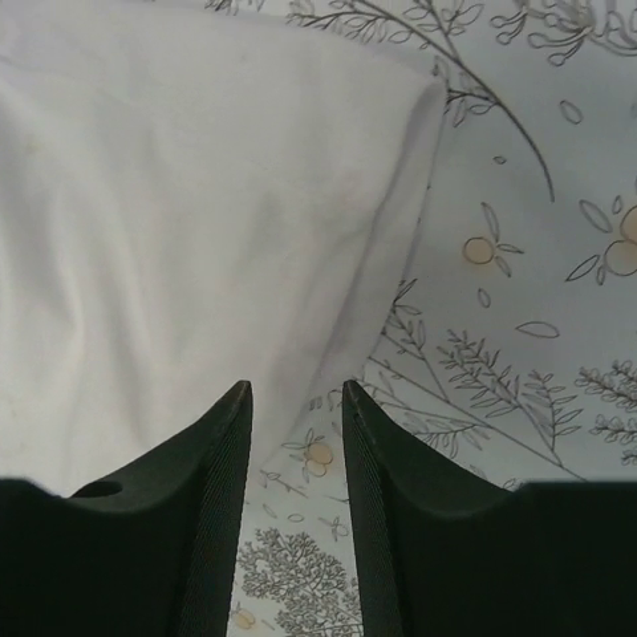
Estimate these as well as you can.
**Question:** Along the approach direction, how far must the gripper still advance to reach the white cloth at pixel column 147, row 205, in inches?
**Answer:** approximately 2.9 inches

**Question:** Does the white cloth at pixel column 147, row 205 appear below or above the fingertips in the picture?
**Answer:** above

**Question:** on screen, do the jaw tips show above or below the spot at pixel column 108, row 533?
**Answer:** above

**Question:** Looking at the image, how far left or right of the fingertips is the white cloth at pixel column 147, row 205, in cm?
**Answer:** 5.5 centimeters left

